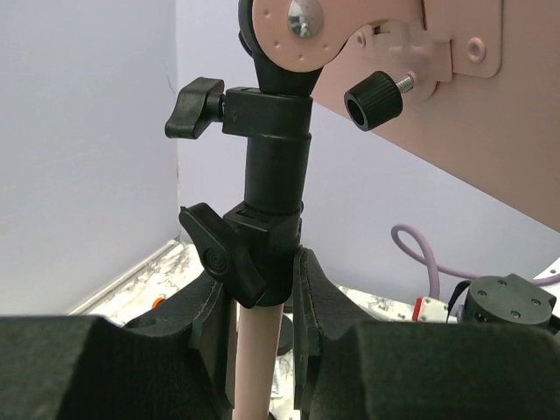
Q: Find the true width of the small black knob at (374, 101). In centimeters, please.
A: 1.9 cm
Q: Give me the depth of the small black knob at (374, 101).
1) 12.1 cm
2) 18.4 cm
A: 1)
